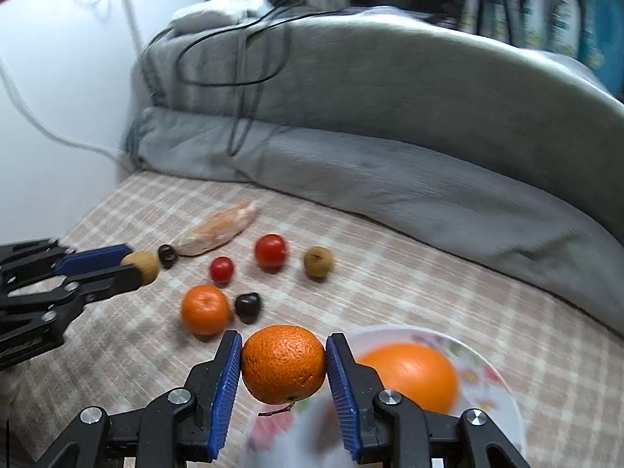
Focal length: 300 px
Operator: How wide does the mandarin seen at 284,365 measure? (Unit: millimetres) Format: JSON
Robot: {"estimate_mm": 35}
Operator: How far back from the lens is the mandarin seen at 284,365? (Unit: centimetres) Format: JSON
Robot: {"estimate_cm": 10.5}
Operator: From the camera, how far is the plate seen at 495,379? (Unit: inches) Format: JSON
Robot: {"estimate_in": 5.8}
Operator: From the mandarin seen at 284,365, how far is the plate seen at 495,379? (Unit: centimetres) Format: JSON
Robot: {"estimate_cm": 15.3}
